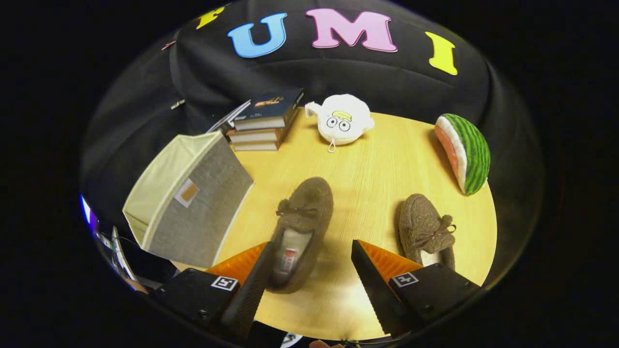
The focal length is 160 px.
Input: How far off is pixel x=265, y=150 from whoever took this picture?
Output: Somewhere near 452 millimeters.
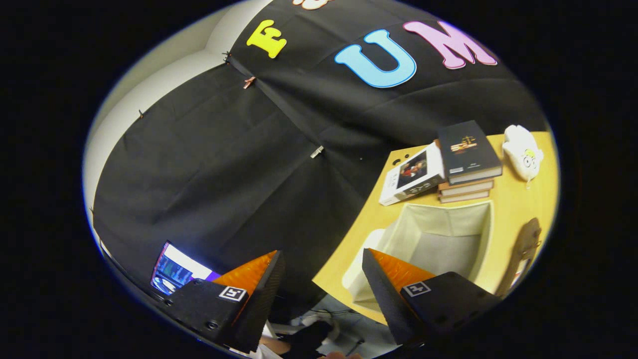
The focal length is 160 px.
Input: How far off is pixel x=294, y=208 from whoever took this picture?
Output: Somewhere near 944 millimeters.
